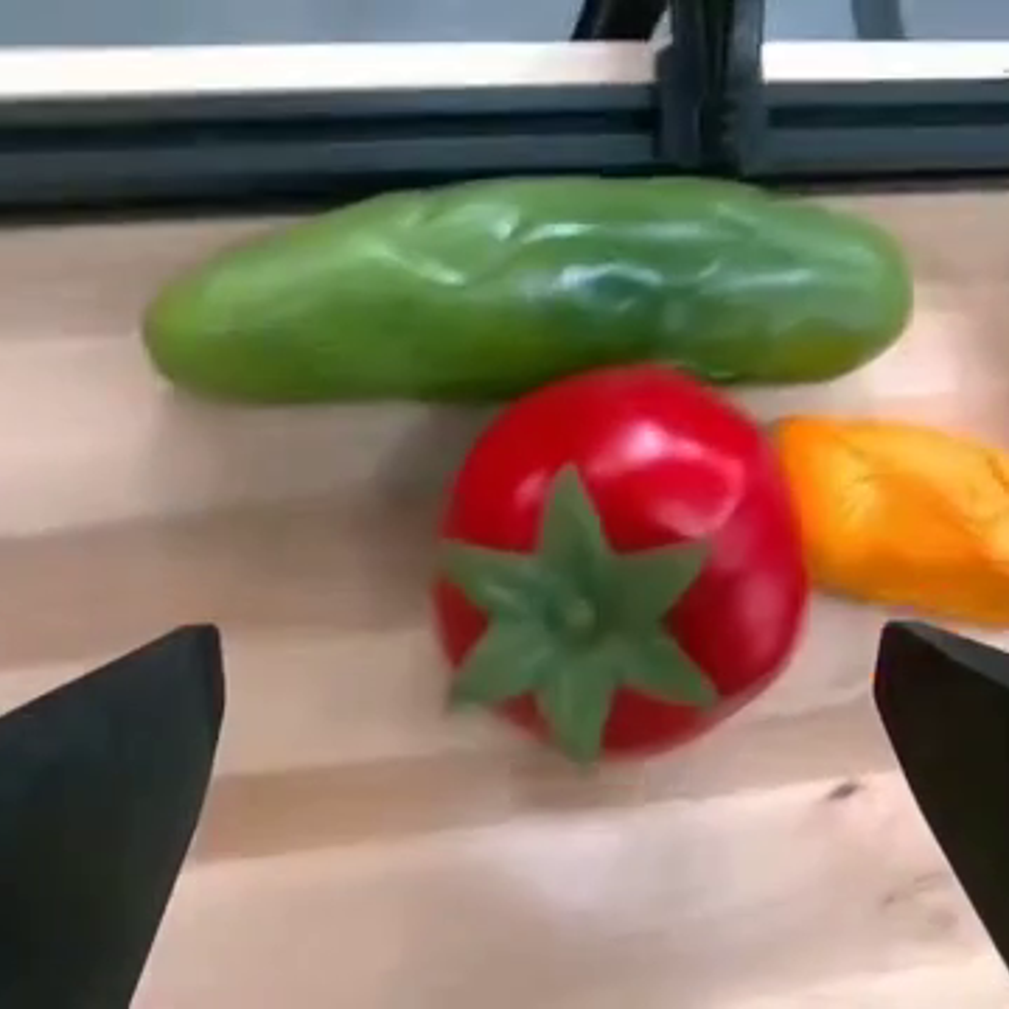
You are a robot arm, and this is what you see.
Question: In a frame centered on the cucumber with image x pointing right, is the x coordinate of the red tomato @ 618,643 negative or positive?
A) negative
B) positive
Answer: B

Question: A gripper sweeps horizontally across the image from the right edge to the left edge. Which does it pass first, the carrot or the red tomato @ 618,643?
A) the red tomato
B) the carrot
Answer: B

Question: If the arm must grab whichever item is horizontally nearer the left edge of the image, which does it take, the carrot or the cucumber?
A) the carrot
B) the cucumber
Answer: B

